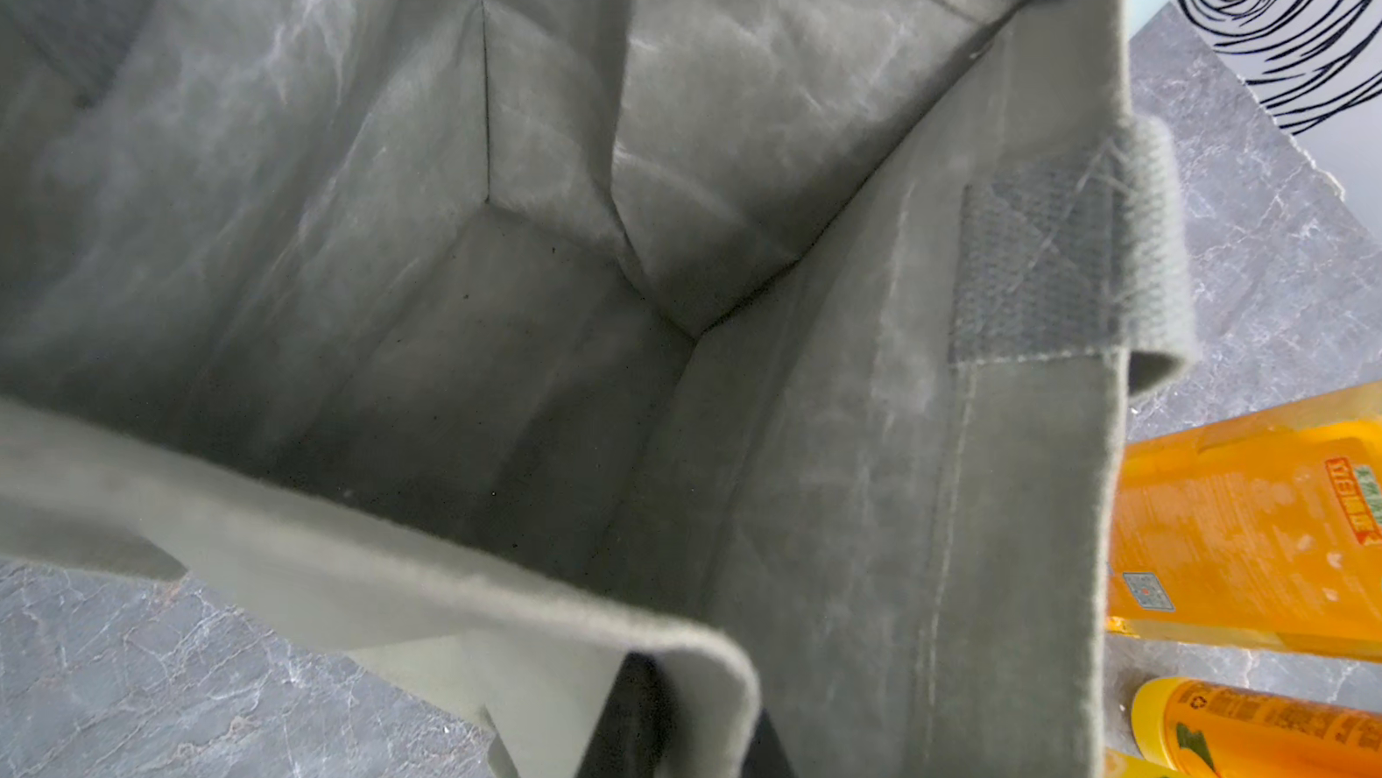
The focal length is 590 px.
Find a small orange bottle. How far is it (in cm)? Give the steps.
Location: (1319, 525)
Edge pixels: (1317, 398), (1317, 653)
Span in pixels = 653 - 398 = 255 px
Physical span ≈ 9.4 cm
Depth = focal length × physical span / span in pixels = 590 × 9.4 / 255 = 21.7 cm
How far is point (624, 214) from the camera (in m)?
0.258
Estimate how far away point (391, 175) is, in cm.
23.1
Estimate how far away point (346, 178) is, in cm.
20.7
